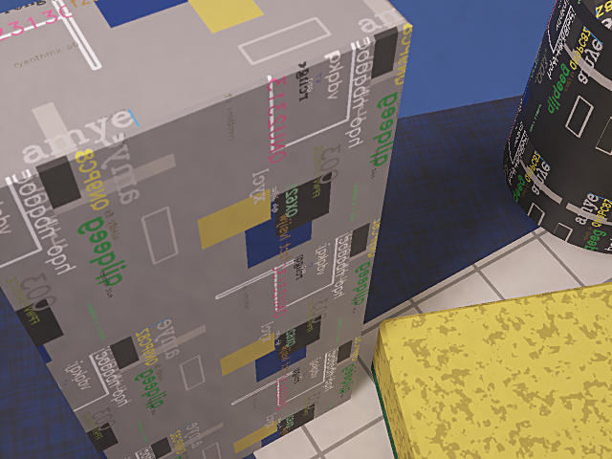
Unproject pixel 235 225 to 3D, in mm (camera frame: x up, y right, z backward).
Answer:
(1, -15, -167)

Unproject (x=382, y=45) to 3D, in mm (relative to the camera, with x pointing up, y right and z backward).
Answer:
(35, 14, -148)

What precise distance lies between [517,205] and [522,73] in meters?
1.203

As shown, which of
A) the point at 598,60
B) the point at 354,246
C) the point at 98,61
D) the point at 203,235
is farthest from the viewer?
the point at 598,60

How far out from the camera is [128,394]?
0.199 m

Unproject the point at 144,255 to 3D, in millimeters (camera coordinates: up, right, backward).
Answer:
(-5, -32, -158)

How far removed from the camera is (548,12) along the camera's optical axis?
157.6 cm

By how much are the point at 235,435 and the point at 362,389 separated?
59 mm

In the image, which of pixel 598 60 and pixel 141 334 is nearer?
pixel 141 334

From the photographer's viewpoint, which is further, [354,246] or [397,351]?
[397,351]

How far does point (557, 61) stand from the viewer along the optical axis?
0.285 metres

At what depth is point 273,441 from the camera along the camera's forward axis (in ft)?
0.937

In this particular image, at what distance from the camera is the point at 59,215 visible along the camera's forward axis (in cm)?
13.6

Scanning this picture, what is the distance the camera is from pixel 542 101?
30.1cm

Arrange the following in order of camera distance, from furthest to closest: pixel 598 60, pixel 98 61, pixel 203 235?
1. pixel 598 60
2. pixel 203 235
3. pixel 98 61

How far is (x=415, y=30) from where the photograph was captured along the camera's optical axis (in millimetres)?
1539

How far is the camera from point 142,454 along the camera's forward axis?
0.762ft

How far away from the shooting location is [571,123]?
0.949ft

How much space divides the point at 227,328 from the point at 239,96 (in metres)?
0.080

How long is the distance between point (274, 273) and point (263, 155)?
4.6cm

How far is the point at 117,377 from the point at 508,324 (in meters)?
0.144

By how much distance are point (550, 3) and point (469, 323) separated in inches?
58.05

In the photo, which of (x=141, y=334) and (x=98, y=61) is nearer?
(x=98, y=61)
